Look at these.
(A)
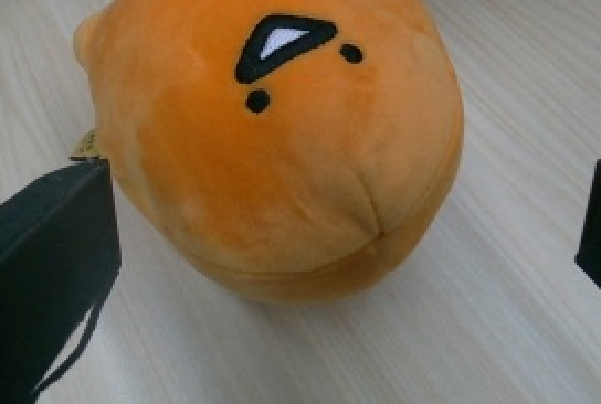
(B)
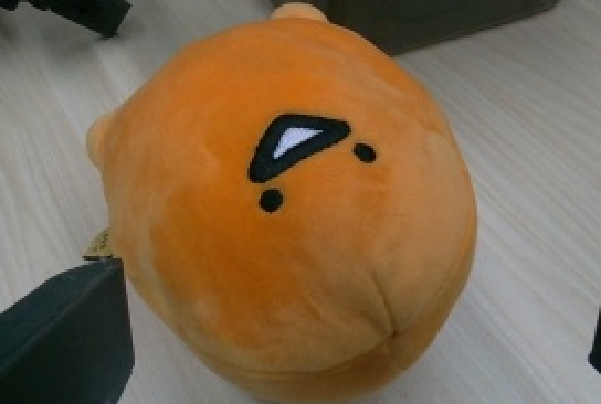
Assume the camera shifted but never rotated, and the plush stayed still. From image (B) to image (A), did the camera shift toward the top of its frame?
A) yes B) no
B) no

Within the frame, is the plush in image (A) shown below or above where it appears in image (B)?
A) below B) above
B) above

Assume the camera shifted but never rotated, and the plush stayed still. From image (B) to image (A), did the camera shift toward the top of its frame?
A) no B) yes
A) no

